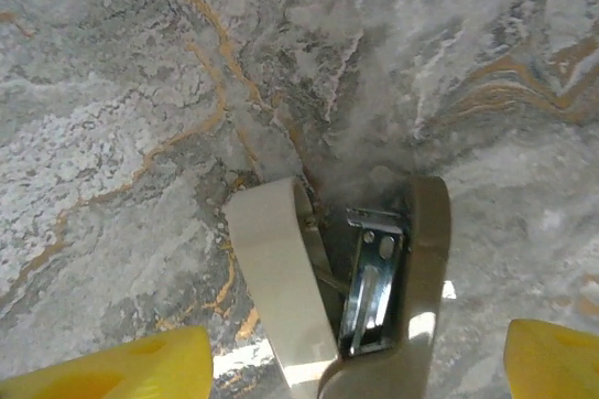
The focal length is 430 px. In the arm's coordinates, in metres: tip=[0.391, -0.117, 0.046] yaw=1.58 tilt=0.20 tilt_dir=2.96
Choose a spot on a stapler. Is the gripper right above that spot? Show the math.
Stapler: at (350, 338)
Going straight down, the gripper lands at: (356, 319)
Gap right in the image: about -0.002 m
Gap up in the image: about -0.004 m
Image right, in the arm's axes = (cos(yaw), sin(yaw)) = (cos(1.58), sin(1.58)) = (-0.009, 1.000)
Image up, in the arm's axes = (-sin(yaw), cos(yaw)) = (-1.000, -0.009)
Move = gap right * image right + gap up * image up = -0.002 * (-0.009, 1.000) + (-0.004) * (-1.000, -0.009) = (0.004, -0.002) m
Target = tip + move = (0.391, -0.117) + (0.004, -0.002) = (0.395, -0.119) m
Length of the move = sqrt(0.004^2 + (-0.002)^2) = 0.004 m
Lined up (within 0.02 m)? 0.004 < 0.02, so yes
